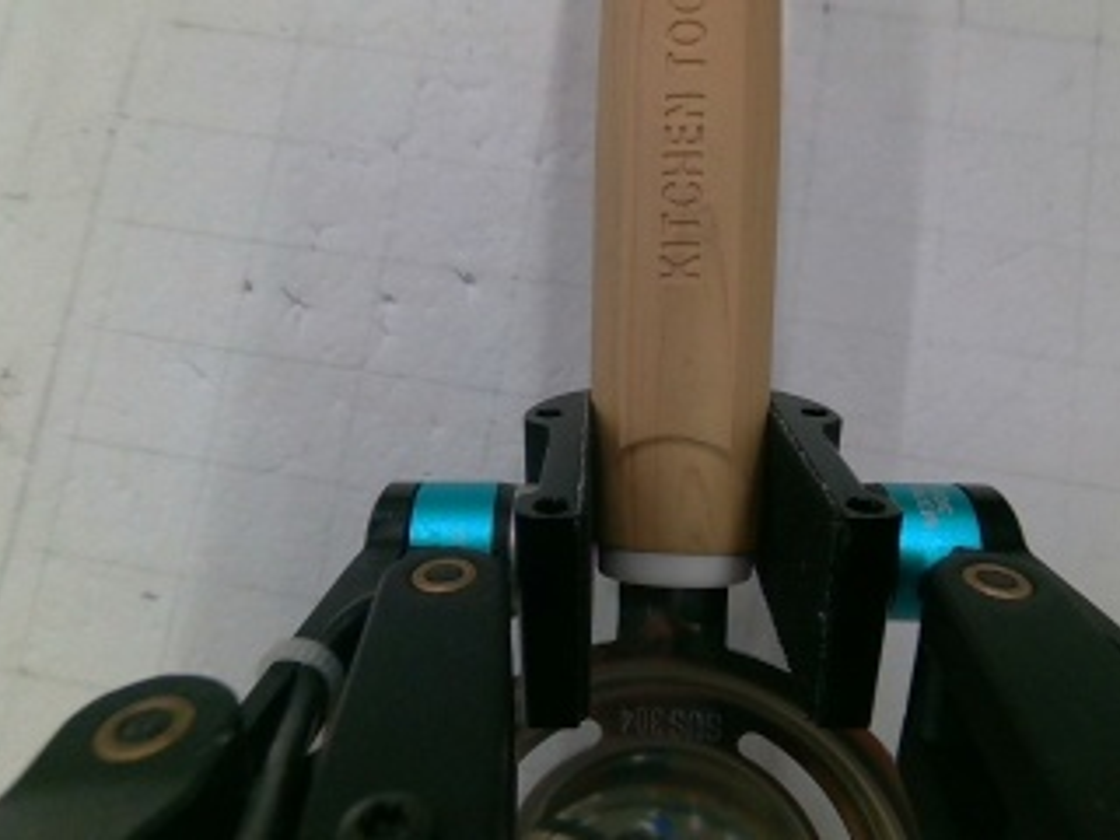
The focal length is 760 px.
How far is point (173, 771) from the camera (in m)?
0.05
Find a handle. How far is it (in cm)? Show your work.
Pixel: (684, 264)
Endpoints: (592, 286), (770, 290)
Apparent size = √((770 - 592)² + (290 - 286)²) = 178 px
True size ≈ 2.0 cm
Distance from the camera = focal length · true size / apparent size = 760 · 2.0 / 178 = 8.5 cm
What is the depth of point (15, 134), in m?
0.14
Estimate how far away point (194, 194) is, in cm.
13.6
